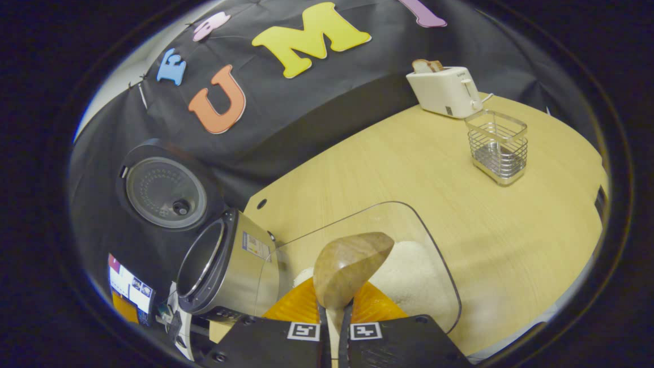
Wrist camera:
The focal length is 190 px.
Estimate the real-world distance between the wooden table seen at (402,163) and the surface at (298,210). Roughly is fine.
I get 311 mm.
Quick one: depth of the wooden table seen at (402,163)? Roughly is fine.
It's roughly 429 mm from the lens.
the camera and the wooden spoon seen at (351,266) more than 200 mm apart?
no
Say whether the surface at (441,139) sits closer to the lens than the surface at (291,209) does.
yes
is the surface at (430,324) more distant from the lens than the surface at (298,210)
no
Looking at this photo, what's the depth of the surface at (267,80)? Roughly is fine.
Depth: 571 mm.
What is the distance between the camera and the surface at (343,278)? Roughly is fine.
85 mm from the camera.
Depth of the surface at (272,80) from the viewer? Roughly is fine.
Roughly 573 mm from the viewpoint.
